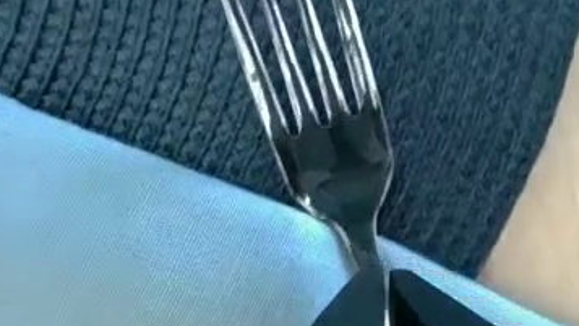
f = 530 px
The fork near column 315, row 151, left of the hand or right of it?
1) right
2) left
2
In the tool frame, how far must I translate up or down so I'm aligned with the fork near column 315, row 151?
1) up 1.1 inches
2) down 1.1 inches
1
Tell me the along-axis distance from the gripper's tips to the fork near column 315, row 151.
0.3 inches
